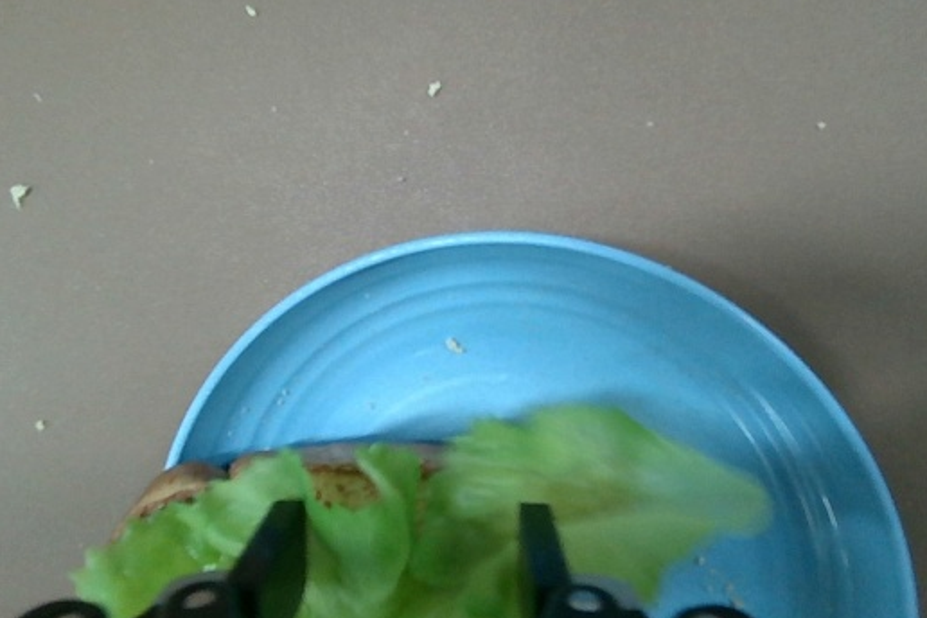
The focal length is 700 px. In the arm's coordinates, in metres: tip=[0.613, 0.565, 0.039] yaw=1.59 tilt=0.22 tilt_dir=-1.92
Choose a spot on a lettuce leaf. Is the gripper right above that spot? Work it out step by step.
Lettuce leaf: pixel (423, 545)
Where the gripper would land: (415, 541)
Offset right in the picture ≈ 0.004 m
Offset up in the picture ≈ 0.002 m
Picture right, in the arm's axes = (cos(yaw), sin(yaw)) = (cos(1.59), sin(1.59)) = (-0.019, 1.000)
Picture up, in the arm's axes = (-sin(yaw), cos(yaw)) = (-1.000, -0.019)
Move = offset right × picture right + offset up × picture up = 0.004 × (-0.019, 1.000) + 0.002 × (-1.000, -0.019) = (-0.002, 0.004) m
Target = tip + move = (0.613, 0.565) + (-0.002, 0.004) = (0.611, 0.569) m
Length of the move = √((-0.002)² + 0.004²) = 0.004 m
Lined up (within 0.02 m)? 0.004 < 0.02, so yes
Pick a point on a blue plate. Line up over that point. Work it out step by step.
Blue plate: pixel (600, 342)
Where the gripper would land: (415, 541)
Offset right in the picture ≈ 0.044 m
Offset up in the picture ≈ 0.044 m
Picture right, in the arm's axes = (cos(yaw), sin(yaw)) = (cos(1.59), sin(1.59)) = (-0.019, 1.000)
Picture up, in the arm's axes = (-sin(yaw), cos(yaw)) = (-1.000, -0.019)
Move = offset right × picture right + offset up × picture up = 0.044 × (-0.019, 1.000) + 0.044 × (-1.000, -0.019) = (-0.045, 0.043) m
Target = tip + move = (0.613, 0.565) + (-0.045, 0.043) = (0.568, 0.608) m
Length of the move = √((-0.045)² + 0.043²) = 0.062 m
Lined up before the move (within 0.02 m)? 0.062 ≥ 0.02, so no
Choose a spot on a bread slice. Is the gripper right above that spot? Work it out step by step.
Bread slice: pixel (322, 480)
Where the gripper would land: (415, 541)
Offset right in the picture ≈ -0.018 m
Offset up in the picture ≈ 0.017 m
Picture right, in the arm's axes = (cos(yaw), sin(yaw)) = (cos(1.59), sin(1.59)) = (-0.019, 1.000)
Picture up, in the arm's axes = (-sin(yaw), cos(yaw)) = (-1.000, -0.019)
Move = offset right × picture right + offset up × picture up = -0.018 × (-0.019, 1.000) + 0.017 × (-1.000, -0.019) = (-0.017, -0.018) m
Target = tip + move = (0.613, 0.565) + (-0.017, -0.018) = (0.596, 0.547) m
Length of the move = √((-0.017)² + (-0.018)²) = 0.025 m
Lined up (within 0.02 m)? 0.025 ≥ 0.02, so no
